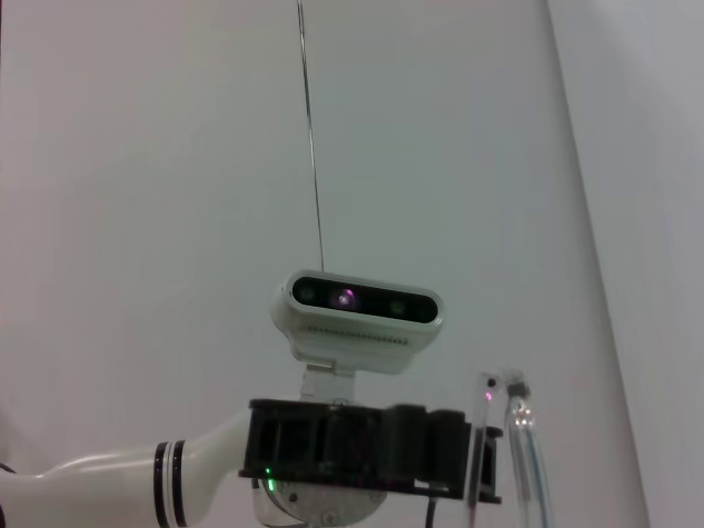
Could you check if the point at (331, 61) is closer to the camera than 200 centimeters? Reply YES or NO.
YES
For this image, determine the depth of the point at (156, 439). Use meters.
0.803 meters
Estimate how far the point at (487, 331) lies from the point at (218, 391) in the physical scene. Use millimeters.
357 millimeters
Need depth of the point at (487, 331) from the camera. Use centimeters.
89.6 centimeters
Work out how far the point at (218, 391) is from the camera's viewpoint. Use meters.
0.826 meters
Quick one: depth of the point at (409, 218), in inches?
36.1 inches
